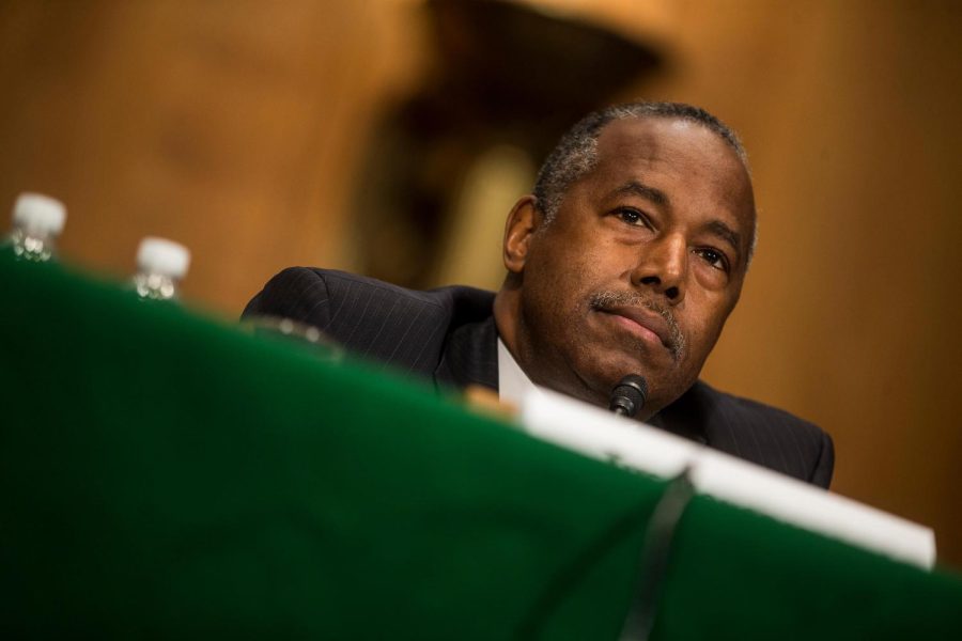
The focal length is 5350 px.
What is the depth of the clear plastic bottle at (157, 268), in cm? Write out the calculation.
Edges: (160, 237), (160, 299)
Real size ≈ 3.6 cm
Size in pixels = 299 − 237 = 62 px
Distance = focal length × real size ÷ size in pixels = 5350 × 3.6 ÷ 62 = 310.6 cm
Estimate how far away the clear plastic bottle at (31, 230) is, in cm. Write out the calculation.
Edges: (44, 195), (27, 259)
Real size ≈ 3.8 cm
Size in pixels = √((44 − 27)² + (259 − 195)²) = 66 px
Distance = focal length × real size ÷ size in pixels = 5350 × 3.8 ÷ 66 = 308.0 cm
